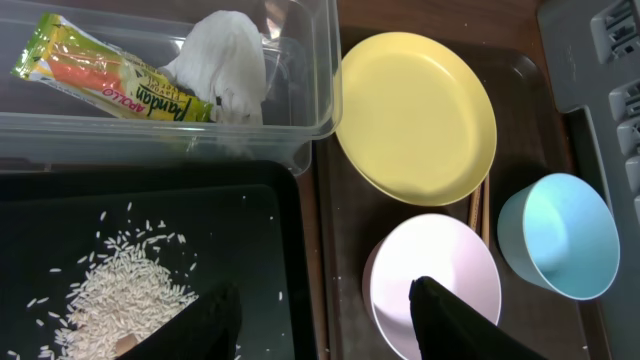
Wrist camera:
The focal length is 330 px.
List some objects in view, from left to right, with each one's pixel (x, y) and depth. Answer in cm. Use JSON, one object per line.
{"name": "clear plastic container", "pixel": [42, 127], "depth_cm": 16.3}
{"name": "white rice pile", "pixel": [128, 293], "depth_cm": 23.4}
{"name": "black tray", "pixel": [240, 223], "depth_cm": 27.2}
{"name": "brown serving tray", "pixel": [356, 216], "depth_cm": 30.1}
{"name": "yellow plate", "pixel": [417, 122], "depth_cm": 34.0}
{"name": "pink cup", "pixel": [440, 247], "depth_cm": 29.5}
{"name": "wooden chopsticks", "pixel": [479, 215], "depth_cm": 33.7}
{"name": "blue cup", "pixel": [557, 233], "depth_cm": 35.2}
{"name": "gray plastic crate", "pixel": [592, 47], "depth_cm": 37.1}

